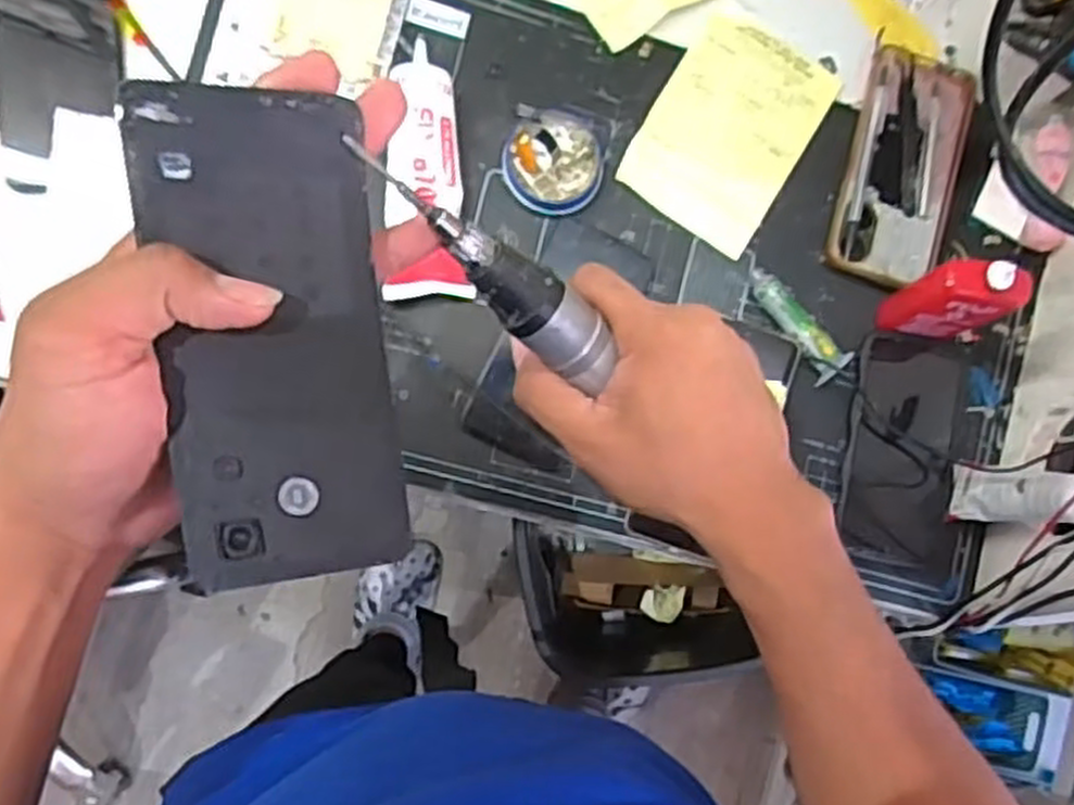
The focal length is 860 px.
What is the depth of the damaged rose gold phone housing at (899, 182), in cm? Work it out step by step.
Endpoints: (931, 62), (873, 282)
Real size ≈ 16.2 cm
Size in pixels = √((931 - 873)² + (282 - 62)²) = 228 px
Distance from the camera = focal length · real size / size in pixels = 860 · 16.2 / 228 = 61.1 cm
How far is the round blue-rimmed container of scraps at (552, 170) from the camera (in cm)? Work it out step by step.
Endpoints: (552, 110), (552, 216)
Real size ≈ 7.0 cm
Size in pixels = 216 - 110 = 106 px
Distance from the camera = focal length · real size / size in pixels = 860 · 7.0 / 106 = 56.8 cm
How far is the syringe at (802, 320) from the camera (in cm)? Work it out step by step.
Endpoints: (755, 267), (834, 377)
Real size ≈ 9.3 cm
Size in pixels = √((834 - 755)² + (377 - 267)²) = 135 px
Distance from the camera = focal length · real size / size in pixels = 860 · 9.3 / 135 = 59.2 cm
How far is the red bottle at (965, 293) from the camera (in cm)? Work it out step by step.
Endpoints: (882, 331), (1021, 267)
Real size ≈ 9.9 cm
Size in pixels = √((1021 - 882)² + (331 - 267)²) = 153 px
Distance from the camera = focal length · real size / size in pixels = 860 · 9.9 / 153 = 55.6 cm
